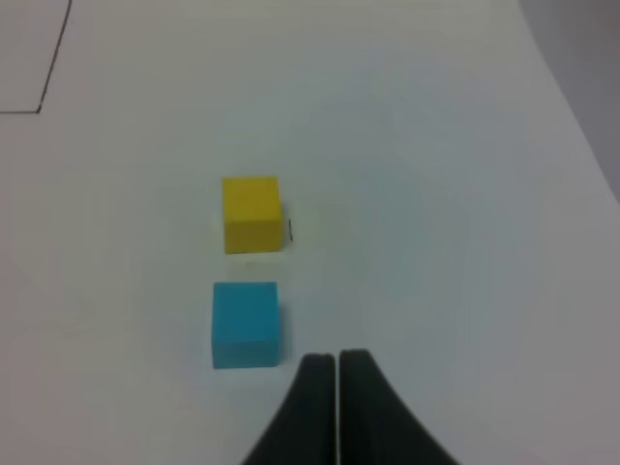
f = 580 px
The along-axis distance from the fingertips to the blue block works out to 201 mm.
Relative to the gripper, the yellow cube is on the left.
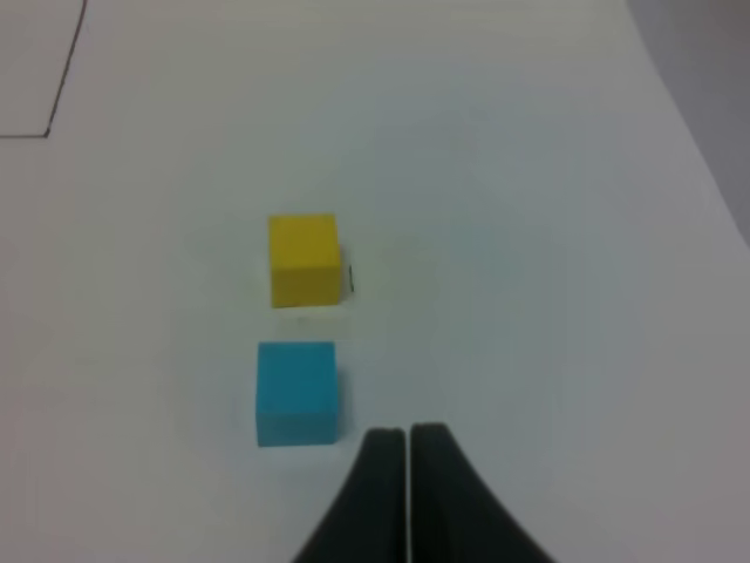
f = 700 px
The along-axis distance from the fingertips to the yellow cube works out to 267 mm.
Relative to the gripper, the yellow cube is on the left.
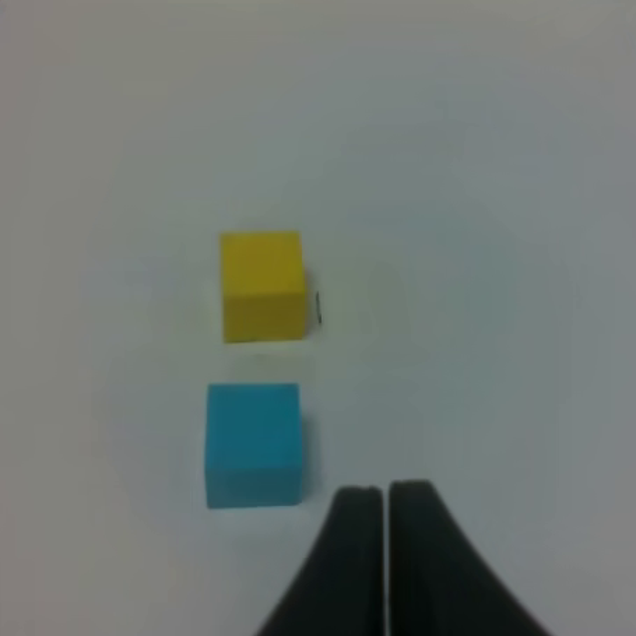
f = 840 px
The along-axis distance from the fingertips to the blue block works out to 200 mm.
Relative to the gripper, the blue block is on the left.
